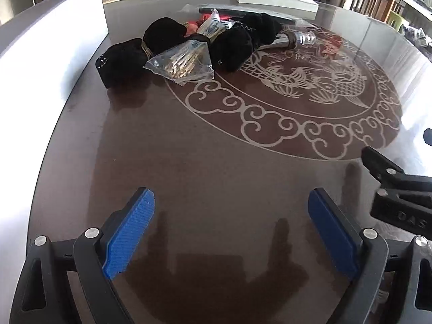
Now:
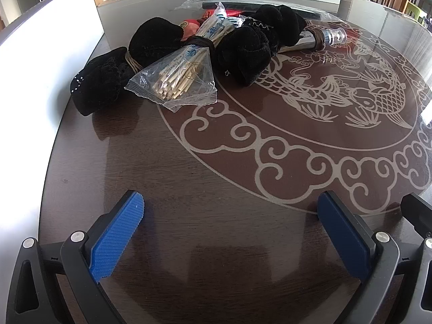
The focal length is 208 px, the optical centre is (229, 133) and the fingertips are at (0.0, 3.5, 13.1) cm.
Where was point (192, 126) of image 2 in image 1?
[194, 96]
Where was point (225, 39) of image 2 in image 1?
[219, 37]
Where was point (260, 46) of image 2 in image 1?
[246, 42]
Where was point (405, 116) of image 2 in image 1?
[363, 99]
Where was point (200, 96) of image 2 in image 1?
[200, 75]
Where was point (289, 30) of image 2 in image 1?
[267, 32]
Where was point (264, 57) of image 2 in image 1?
[247, 51]
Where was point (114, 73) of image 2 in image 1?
[136, 55]
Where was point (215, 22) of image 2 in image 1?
[211, 24]
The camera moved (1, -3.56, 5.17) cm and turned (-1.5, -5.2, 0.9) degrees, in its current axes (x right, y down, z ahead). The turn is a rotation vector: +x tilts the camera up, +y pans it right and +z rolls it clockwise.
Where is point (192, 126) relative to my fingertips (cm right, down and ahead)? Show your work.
Match in image 1: (194, 96)
Lens distortion: small
Corrected for the turn = (194, 96) rotated by (1.5, 5.2, -0.9) degrees = (212, 91)
Disparity in y = 91 - 126 = -35 px
Pixels from centre = 91 - 133 = -42 px
Depth = (focal length · move down - pixels from centre · move ahead) / disparity = (208 · (-3.56) - (-42) · 5.17) / (-35) = (-740.48 - (-217.14)) / (-35) = -523.34 / (-35) = 15.0 cm
Right of the camera = (x - centre x) · depth / focal length = (192 - 229) · 15.0 / 208 = -2.7 cm
Down from the camera = (y - centre y) · depth / focal length = (126 - 133) · 15.0 / 208 = -0.5 cm
From the fingertips = (right, down, depth) - fingertips = (-2.7, -0.5, 15.0) - (0.0, 3.5, 13.1) = (-2.7, -4.0, 1.9) cm
Between the fingers? no
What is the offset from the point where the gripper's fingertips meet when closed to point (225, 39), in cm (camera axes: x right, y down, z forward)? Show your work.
Match in image 1: (219, 37)
Lens distortion: too large to triangulate
Depth ≈ 15.2 cm
Right of the camera ≈ -0.3 cm
Down from the camera ≈ -7.4 cm
From the fingertips = (right, down, depth) - fingertips = (-0.3, -7.4, 15.2) - (0.0, 3.5, 13.1) = (-0.3, -10.9, 2.1) cm
Between the fingers? no
